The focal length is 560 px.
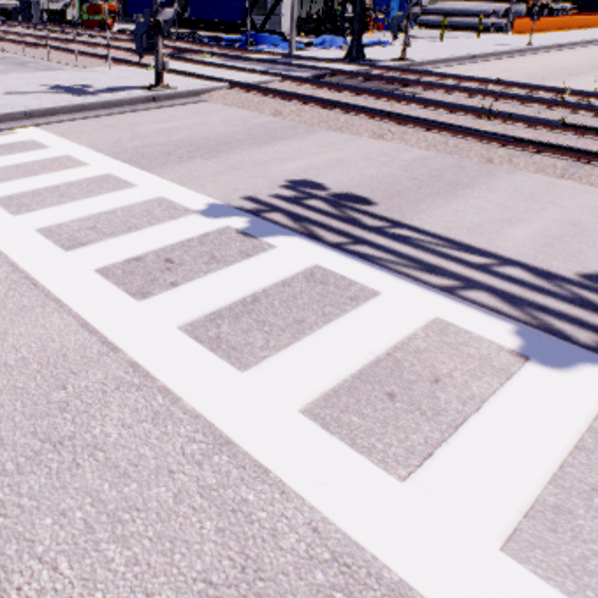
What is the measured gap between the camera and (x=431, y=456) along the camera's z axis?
12.5 feet

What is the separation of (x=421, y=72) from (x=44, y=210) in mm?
14726

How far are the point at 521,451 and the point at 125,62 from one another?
706 inches

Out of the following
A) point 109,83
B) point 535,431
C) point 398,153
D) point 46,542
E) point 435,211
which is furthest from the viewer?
point 109,83

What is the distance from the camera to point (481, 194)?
331 inches

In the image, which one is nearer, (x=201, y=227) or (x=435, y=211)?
(x=201, y=227)

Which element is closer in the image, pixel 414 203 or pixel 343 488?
pixel 343 488

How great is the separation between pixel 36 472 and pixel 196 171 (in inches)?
241

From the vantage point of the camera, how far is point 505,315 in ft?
17.8

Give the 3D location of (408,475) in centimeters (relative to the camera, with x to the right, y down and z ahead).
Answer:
(64, 104, 366)

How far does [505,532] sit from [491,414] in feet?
3.21

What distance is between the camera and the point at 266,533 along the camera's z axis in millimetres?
3203

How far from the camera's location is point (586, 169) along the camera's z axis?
31.3ft

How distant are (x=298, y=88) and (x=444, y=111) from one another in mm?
4302

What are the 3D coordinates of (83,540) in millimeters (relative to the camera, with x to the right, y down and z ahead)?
(-1150, 1256, 3039)

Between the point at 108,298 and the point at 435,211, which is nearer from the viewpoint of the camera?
the point at 108,298

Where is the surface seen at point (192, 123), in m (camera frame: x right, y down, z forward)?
(-2.31, -3.79, 11.59)

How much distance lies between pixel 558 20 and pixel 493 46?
55.8ft

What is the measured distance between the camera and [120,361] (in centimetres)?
436

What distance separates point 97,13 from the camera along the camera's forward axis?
3163 cm

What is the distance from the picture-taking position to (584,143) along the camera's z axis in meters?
11.2

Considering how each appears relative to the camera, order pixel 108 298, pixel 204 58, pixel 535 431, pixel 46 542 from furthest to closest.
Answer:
pixel 204 58 > pixel 108 298 > pixel 535 431 > pixel 46 542

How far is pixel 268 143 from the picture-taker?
34.2 ft
